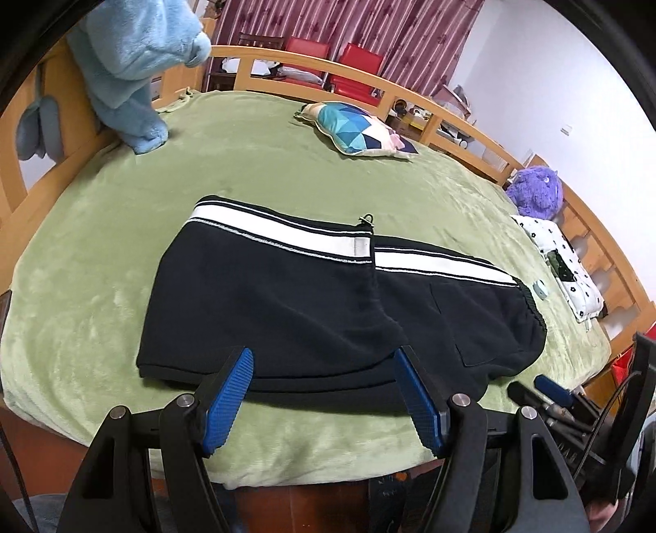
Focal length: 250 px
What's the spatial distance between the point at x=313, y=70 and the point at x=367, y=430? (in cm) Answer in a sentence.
As the crow flies, the point at x=313, y=70 to the point at x=367, y=430 is 224.6 cm.
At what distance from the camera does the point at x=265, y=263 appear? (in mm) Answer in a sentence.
The point at x=265, y=263 has a depth from the camera of 294 mm.
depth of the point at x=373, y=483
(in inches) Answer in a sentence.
The camera is separated from the point at x=373, y=483 by 17.6 in.
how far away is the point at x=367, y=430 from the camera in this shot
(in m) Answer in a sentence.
Seen from the camera, the point at x=367, y=430 lies at a depth of 0.228 m.
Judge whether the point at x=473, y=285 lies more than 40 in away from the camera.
No
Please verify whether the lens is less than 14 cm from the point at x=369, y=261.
No
